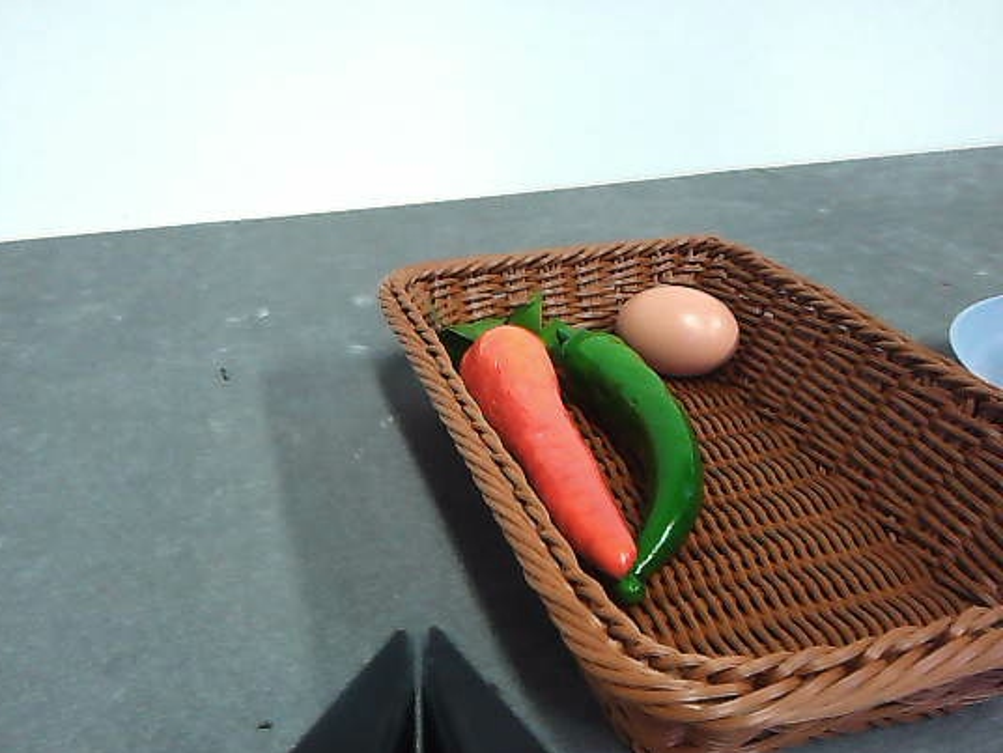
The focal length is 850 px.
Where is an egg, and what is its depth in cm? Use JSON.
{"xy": [680, 327], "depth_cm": 41.2}
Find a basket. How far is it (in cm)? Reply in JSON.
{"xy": [826, 602], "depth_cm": 29.1}
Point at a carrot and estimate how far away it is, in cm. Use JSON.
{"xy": [507, 369], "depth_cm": 35.3}
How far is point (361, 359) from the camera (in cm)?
48.9
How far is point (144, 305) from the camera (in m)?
0.57
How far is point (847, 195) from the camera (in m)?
0.74
